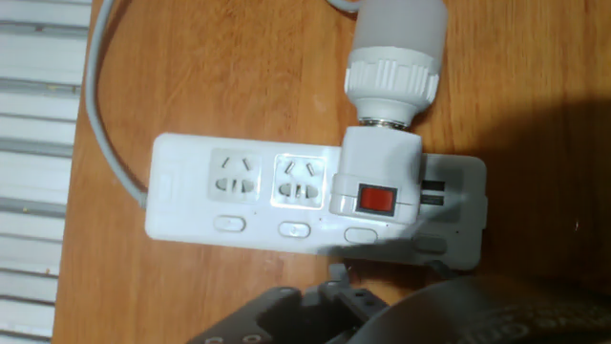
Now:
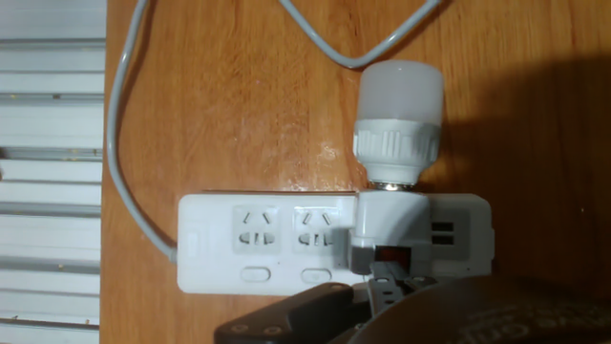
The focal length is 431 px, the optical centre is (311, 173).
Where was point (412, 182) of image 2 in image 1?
[405, 123]
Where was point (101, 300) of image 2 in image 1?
[64, 247]
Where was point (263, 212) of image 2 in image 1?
[244, 158]
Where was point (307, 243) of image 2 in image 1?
[288, 194]
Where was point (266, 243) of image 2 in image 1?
[244, 191]
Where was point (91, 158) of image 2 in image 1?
[69, 95]
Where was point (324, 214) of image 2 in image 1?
[308, 164]
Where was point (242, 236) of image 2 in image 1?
[218, 182]
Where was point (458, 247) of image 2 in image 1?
[448, 209]
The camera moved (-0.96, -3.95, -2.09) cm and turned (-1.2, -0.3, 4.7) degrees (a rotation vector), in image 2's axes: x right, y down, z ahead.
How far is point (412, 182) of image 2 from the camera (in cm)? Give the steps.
In image 1: (405, 123)
Lens distortion: small
With the camera's turn undone = (405, 123) rotated by (1.2, 0.3, -4.7) degrees = (403, 106)
Parallax in y = 106 - 182 = -76 px
Pixels from centre = 106 - 173 = -67 px
Depth = (focal length * move down - pixels from centre * move ahead) / parallax = (431 * (-3.95) - (-67) * (-2.09)) / (-76) = (-1702.45 - 140.03) / (-76) = -1842.48 / (-76) = 24.2 cm
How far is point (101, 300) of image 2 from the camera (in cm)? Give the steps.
In image 1: (64, 247)
Lens distortion: small
With the camera's turn undone = (64, 247) rotated by (1.2, 0.3, -4.7) degrees = (74, 257)
Parallax in y = 257 - 300 = -43 px
Pixels from centre = 257 - 173 = 84 px
Depth = (focal length * move down - pixels from centre * move ahead) / parallax = (431 * (-3.95) - 84 * (-2.09)) / (-43) = (-1702.45 - (-175.56)) / (-43) = -1526.89 / (-43) = 35.5 cm
